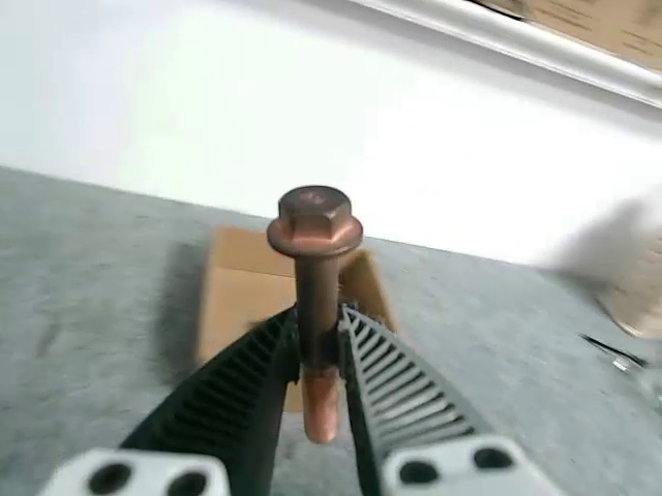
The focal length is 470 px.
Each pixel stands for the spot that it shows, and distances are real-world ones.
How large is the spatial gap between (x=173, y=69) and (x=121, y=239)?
0.164 metres

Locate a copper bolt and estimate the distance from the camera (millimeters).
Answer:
(316, 284), 110 millimeters

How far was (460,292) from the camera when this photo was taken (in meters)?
0.545

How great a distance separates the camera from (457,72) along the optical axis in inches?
18.30

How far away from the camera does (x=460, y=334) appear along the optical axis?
1.577 feet

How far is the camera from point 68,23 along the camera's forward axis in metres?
0.396

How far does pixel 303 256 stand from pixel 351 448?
0.883ft

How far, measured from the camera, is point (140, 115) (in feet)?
1.468

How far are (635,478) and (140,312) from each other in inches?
17.04

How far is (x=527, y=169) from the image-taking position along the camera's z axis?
21.27 inches

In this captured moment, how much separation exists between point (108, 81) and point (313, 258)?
0.411 metres

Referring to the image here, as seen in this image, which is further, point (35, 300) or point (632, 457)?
point (632, 457)

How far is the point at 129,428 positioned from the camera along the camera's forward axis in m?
0.295

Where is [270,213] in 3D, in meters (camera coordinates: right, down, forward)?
(-0.071, -0.039, 0.527)

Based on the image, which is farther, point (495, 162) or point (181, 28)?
point (495, 162)

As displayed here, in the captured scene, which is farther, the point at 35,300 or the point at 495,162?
the point at 495,162

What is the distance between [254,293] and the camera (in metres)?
0.430

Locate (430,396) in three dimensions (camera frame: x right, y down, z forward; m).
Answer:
(0.019, 0.029, 0.091)
